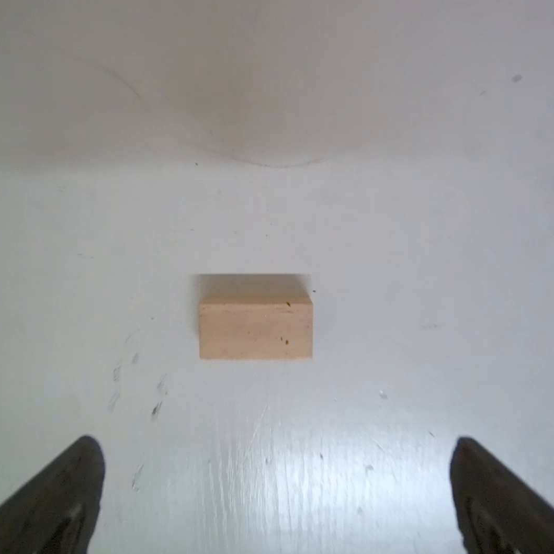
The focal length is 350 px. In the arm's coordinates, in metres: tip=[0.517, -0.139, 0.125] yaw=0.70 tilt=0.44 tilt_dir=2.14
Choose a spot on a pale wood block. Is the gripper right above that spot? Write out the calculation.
Pale wood block: at (248, 328)
Where the gripper would land: (266, 358)
Gap right in the picture ≈ -0.008 m
Gap up in the picture ≈ 0.015 m
Picture right, in the arm's axes = (cos(yaw), sin(yaw)) = (cos(0.70), sin(0.70)) = (0.765, 0.644)
Picture up, in the arm's axes = (-sin(yaw), cos(yaw)) = (-0.644, 0.765)
Move = gap right × picture right + gap up × picture up = -0.008 × (0.765, 0.644) + 0.015 × (-0.644, 0.765) = (-0.016, 0.006) m
Goal = tip + move = (0.517, -0.139) + (-0.016, 0.006) = (0.501, -0.133) m
Length of the move = √((-0.016)² + 0.006²) = 0.017 m
Lined up (within 0.02 m)? 0.017 < 0.02, so yes
